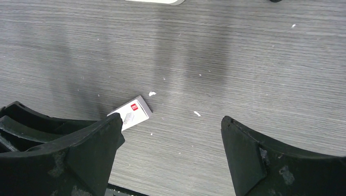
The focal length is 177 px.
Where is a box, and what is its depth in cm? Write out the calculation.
Position in the image: (132, 111)
Edges: (123, 104), (135, 125)
Apparent span = √((135 - 123)² + (125 - 104)²) = 24 px
Physical span ≈ 3.2 cm
Distance from the camera = focal length × physical span / apparent span = 177 × 3.2 / 24 = 23.6 cm
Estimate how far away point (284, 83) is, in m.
0.190
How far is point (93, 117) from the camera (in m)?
0.273
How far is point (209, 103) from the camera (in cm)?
21.9
